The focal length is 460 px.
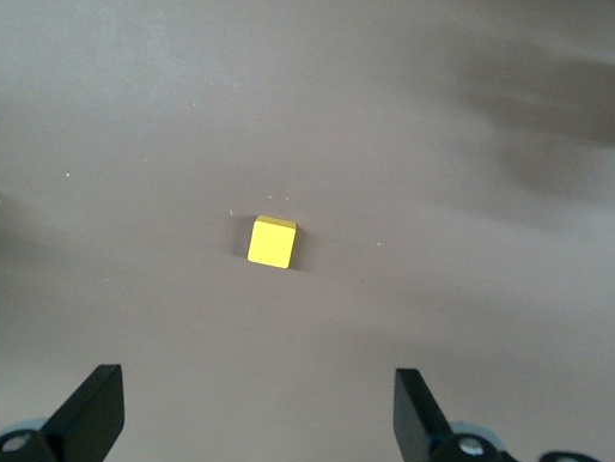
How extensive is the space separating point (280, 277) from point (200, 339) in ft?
0.458

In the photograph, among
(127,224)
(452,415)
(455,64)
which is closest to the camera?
(455,64)

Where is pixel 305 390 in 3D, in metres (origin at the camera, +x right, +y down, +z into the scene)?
(-0.003, 0.215, 0.634)

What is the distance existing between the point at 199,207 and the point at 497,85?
0.397 m

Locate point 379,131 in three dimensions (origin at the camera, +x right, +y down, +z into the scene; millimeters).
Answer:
(89, -123, 569)

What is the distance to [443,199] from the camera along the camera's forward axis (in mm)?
583

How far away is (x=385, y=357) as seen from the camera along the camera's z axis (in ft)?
2.043

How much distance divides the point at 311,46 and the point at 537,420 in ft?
1.873

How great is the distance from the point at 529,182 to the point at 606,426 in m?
0.346

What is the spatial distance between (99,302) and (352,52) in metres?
0.461

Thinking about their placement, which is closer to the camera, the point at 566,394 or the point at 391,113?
the point at 391,113

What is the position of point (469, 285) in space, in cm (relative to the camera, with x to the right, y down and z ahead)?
(20.8, 6.9, 60.2)

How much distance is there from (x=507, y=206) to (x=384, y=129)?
18.2cm

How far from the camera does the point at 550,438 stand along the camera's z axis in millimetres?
638

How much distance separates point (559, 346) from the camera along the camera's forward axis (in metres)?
0.615

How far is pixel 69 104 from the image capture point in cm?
56.9

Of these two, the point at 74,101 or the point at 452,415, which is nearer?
the point at 74,101

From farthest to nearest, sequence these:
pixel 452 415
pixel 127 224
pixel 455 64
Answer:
pixel 452 415 → pixel 127 224 → pixel 455 64

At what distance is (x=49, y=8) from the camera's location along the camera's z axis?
54.9cm

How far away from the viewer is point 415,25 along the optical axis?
546 mm

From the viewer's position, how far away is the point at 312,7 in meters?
0.544

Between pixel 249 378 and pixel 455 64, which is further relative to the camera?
pixel 249 378

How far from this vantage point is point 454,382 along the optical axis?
62.7 centimetres
